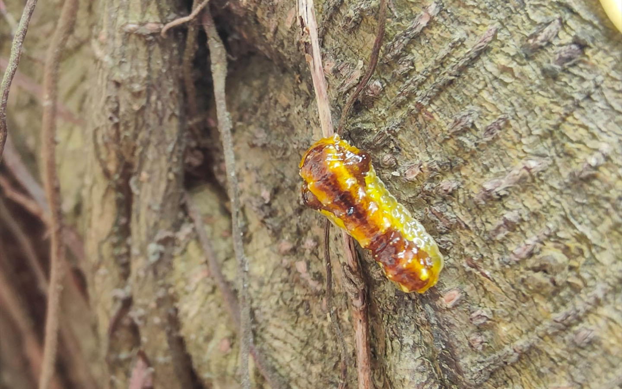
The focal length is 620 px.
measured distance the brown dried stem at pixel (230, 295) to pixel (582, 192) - 7.0 centimetres.
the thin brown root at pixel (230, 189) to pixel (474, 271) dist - 4.8 centimetres.
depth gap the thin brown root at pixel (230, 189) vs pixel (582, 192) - 2.6 centimetres.
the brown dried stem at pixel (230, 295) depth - 12.7 centimetres.
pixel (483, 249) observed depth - 9.7 centimetres.
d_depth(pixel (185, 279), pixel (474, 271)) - 3.4 centimetres.
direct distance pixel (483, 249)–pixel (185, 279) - 6.5 centimetres.
